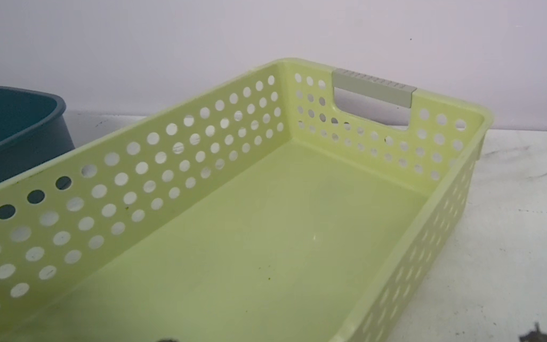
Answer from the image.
### Distance from camera to the point at (323, 30): does it exceed 100 cm?
No.

### The point at (327, 287) and the point at (319, 168): which of them is farther from the lens?
The point at (319, 168).

### For my depth test, please say which of the point at (110, 142) and the point at (127, 16) is the farther object.
The point at (127, 16).

### Find the distance between the empty green basket located at (120, 182) and the camera.
Approx. 28.5 cm.

### Find the distance between the point at (515, 22) and the camera.
Approx. 31.8 cm.

### Estimate depth: the point at (511, 1).
Approx. 31.0 cm.

### If you stretched a string from the point at (515, 22) straight to the empty green basket located at (120, 182), how long would it be?
Approx. 38.2 cm.

